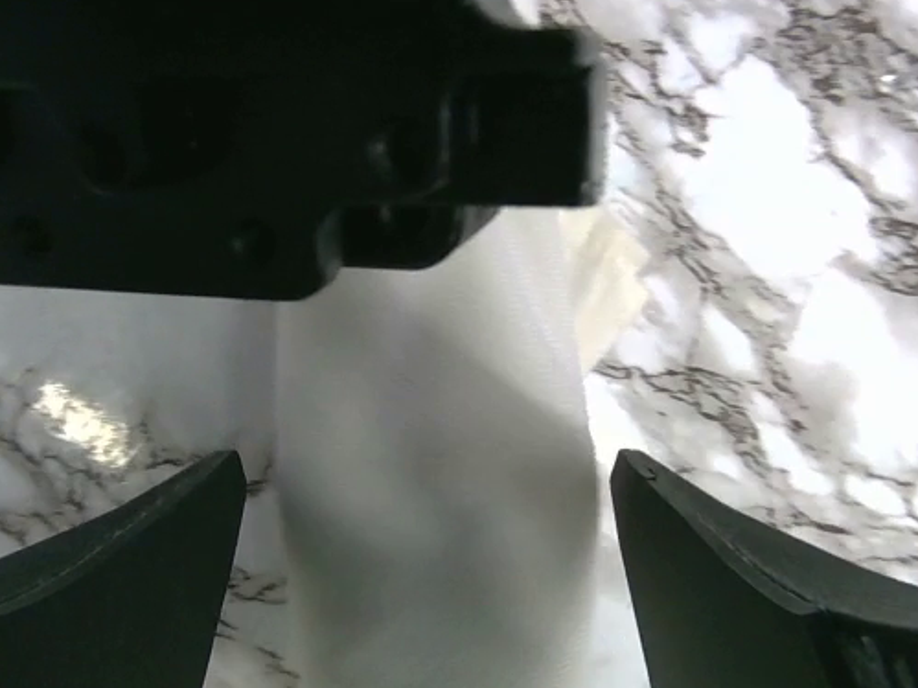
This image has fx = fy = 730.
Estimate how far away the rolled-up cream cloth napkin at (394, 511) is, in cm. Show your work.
Actual span ≈ 7.3 cm
Endpoints: (282, 511), (596, 511)
Span in pixels = 596 − 282 = 314 px
Distance = focal length × actual span / span in pixels = 730 × 7.3 / 314 = 17.0 cm
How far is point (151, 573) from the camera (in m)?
0.105
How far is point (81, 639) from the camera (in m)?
0.085
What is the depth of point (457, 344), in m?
0.155
